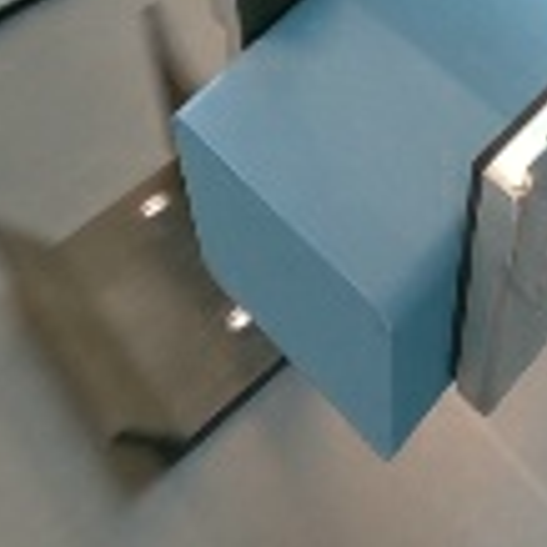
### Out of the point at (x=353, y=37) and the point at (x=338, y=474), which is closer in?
point at (x=353, y=37)

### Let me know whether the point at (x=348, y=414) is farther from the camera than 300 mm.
Nope.

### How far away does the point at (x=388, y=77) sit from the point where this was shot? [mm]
129

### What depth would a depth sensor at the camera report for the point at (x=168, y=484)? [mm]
331

